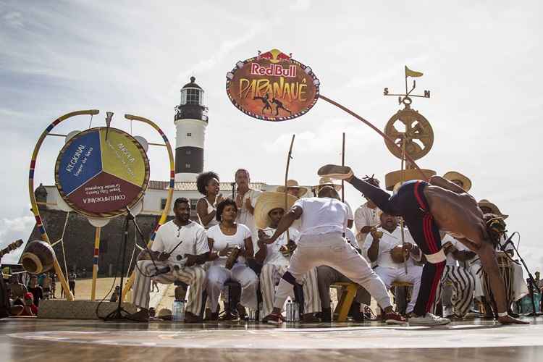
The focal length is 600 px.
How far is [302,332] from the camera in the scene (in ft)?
12.1

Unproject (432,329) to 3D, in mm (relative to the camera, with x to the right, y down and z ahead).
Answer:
(1157, 1063, 4324)

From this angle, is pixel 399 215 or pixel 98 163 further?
pixel 98 163

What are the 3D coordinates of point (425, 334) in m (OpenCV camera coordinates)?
(0.85, 0.84, 3.31)

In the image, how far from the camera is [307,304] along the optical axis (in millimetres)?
6902

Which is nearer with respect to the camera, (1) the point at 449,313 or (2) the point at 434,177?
(2) the point at 434,177

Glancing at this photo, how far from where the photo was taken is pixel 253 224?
8.40 m

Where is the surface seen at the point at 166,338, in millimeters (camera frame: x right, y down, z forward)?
(-483, 722, 2762)

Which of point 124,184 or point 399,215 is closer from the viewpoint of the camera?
point 399,215

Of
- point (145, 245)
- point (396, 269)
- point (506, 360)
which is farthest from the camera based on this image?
point (396, 269)

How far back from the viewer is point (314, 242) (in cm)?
586

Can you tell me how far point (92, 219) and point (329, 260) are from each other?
3466 mm

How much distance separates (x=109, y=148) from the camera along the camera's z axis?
783cm

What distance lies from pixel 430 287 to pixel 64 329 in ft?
9.91

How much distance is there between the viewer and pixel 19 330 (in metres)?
3.67

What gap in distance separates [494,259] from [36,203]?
19.0 ft

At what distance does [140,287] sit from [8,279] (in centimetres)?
586

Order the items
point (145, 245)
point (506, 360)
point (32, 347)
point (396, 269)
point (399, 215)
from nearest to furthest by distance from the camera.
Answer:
point (506, 360) → point (32, 347) → point (399, 215) → point (145, 245) → point (396, 269)

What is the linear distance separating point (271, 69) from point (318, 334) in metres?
6.04

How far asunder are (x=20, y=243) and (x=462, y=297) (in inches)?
222

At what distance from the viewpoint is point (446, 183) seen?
18.1 feet

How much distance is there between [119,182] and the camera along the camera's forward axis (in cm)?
775

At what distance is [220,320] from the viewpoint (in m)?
7.18
